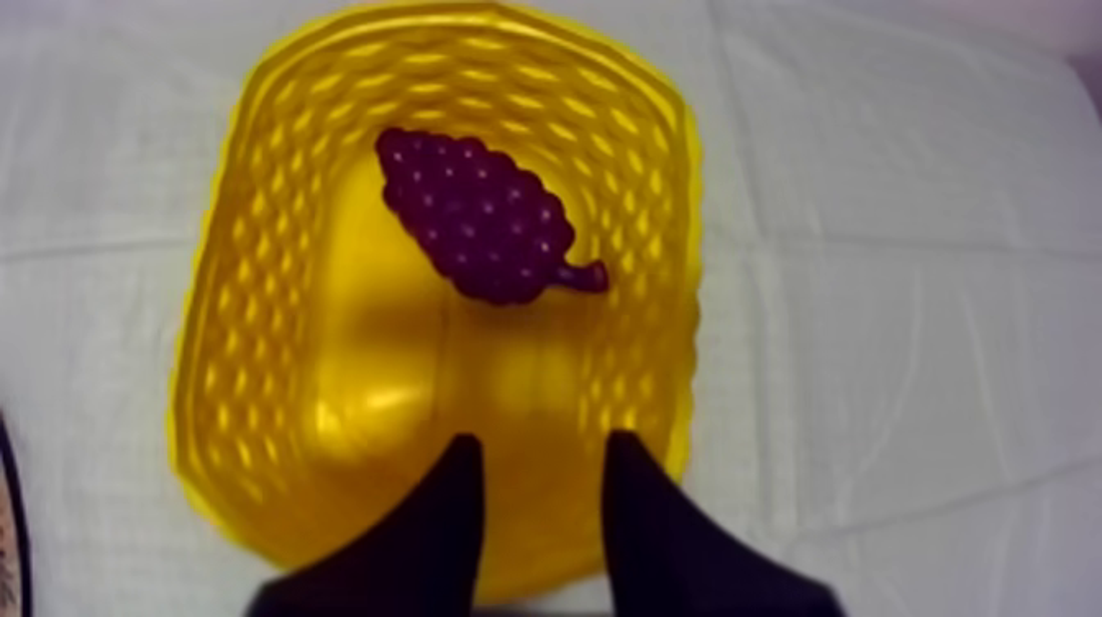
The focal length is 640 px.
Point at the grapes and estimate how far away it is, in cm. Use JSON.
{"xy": [474, 214], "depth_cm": 29.0}
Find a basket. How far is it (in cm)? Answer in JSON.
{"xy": [263, 329], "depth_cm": 24.5}
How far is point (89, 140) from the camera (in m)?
0.300
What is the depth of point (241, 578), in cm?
26.7
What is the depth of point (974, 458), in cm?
34.2
